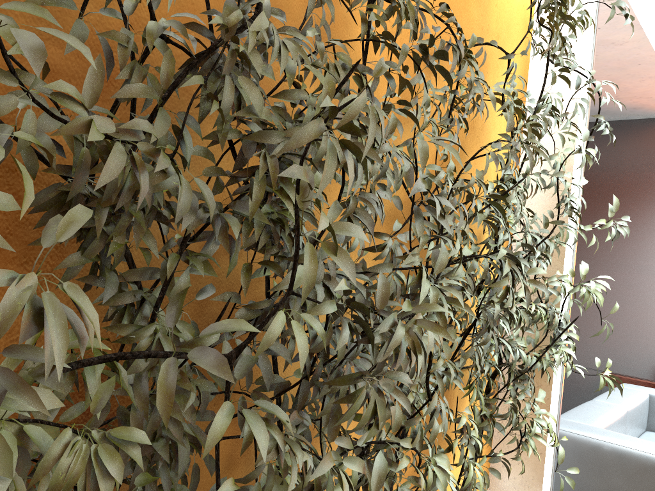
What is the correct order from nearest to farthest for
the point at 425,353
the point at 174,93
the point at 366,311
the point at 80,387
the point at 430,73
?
the point at 366,311 < the point at 425,353 < the point at 80,387 < the point at 174,93 < the point at 430,73

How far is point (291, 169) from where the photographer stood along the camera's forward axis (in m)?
0.74

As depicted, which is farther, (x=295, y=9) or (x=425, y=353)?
(x=295, y=9)

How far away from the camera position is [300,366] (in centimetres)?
80

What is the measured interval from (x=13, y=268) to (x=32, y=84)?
0.38m

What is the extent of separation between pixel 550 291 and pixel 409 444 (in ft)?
4.23

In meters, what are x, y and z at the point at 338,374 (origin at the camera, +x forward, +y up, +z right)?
(1.12, -0.25, 0.02)

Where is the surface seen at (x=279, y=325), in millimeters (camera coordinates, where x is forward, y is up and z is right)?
(791, -111, -66)

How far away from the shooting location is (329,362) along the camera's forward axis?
1.23 metres

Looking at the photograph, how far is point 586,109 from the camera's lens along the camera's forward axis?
2669mm

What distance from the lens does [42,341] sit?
103cm

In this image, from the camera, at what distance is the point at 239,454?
1.44 meters

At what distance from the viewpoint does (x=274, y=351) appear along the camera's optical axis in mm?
1109

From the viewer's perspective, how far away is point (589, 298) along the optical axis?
2.44 meters

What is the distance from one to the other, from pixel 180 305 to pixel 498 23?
219 centimetres

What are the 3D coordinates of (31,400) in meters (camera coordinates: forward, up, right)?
(0.57, -0.16, -0.30)

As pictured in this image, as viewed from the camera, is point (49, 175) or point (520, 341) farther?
point (520, 341)

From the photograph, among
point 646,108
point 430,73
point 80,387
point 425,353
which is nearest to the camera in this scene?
point 425,353

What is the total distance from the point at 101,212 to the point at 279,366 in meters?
0.79

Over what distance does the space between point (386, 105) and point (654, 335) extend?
474 cm

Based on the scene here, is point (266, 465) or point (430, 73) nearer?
point (266, 465)

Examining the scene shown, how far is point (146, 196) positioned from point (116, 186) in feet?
0.15

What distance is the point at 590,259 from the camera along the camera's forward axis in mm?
5490
